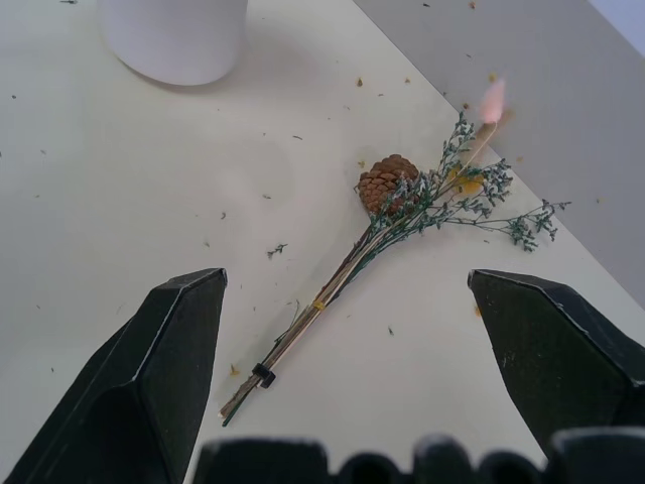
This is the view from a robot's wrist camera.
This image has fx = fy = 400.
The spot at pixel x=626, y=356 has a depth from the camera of 6.2 cm.
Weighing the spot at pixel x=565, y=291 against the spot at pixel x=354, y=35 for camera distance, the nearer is the spot at pixel x=565, y=291.
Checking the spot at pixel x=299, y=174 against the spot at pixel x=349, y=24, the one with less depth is the spot at pixel x=299, y=174.
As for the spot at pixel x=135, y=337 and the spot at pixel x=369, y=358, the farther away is the spot at pixel x=369, y=358.
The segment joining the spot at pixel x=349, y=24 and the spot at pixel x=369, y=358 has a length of 29.9 cm.
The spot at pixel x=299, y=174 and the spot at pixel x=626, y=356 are 22.5 cm apart.
